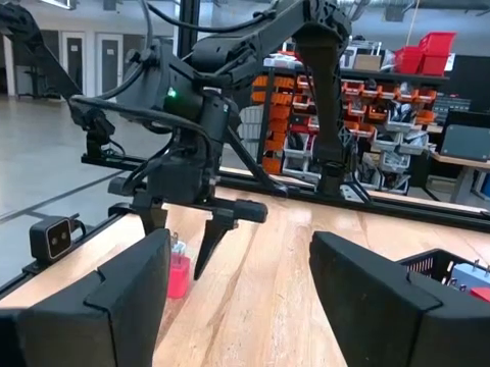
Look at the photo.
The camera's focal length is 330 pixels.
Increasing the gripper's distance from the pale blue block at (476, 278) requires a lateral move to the left.
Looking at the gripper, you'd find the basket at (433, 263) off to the right in this shot.
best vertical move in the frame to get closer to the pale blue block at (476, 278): down
